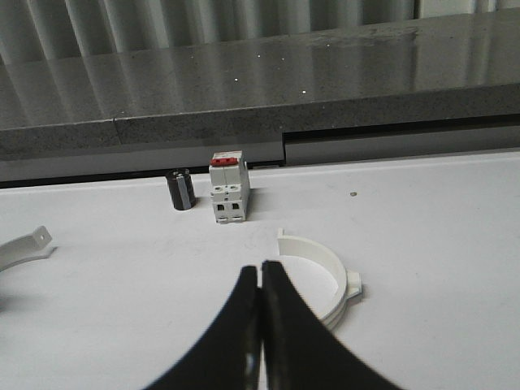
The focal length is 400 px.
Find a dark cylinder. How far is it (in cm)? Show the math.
Pixel: (177, 178)
Edges: (176, 169), (186, 209)
Size in pixels = √((186 − 176)² + (209 − 169)²) = 41 px
True size ≈ 5.2 cm
Distance = focal length × true size / size in pixels = 400 × 5.2 / 41 = 50.7 cm
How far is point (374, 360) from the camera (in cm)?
28.9
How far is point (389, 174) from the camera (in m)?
0.523
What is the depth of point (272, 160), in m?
0.588
